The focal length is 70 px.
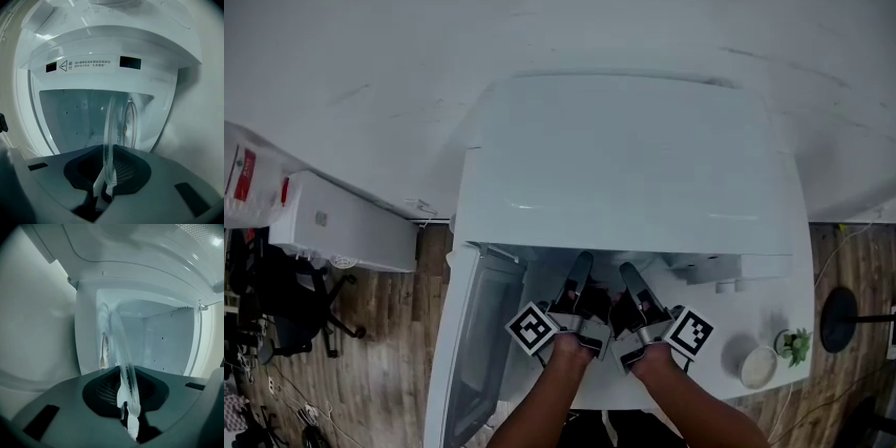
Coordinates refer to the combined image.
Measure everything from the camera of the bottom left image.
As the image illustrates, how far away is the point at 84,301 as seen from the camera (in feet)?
0.295

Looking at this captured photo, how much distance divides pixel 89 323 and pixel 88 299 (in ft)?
0.115

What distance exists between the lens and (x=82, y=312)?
0.306 ft

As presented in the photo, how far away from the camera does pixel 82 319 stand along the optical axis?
96 millimetres

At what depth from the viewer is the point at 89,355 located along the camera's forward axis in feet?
0.363

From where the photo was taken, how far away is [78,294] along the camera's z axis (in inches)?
3.44

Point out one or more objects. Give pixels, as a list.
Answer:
- plate [121, 351]

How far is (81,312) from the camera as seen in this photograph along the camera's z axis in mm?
93

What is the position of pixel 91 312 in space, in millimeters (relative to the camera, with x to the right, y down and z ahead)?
(-30, -34, 94)

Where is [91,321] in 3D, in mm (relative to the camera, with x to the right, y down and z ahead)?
(-31, -21, 97)

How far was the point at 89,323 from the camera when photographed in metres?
0.098

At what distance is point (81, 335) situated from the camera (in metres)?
0.102

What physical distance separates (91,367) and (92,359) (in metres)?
0.016
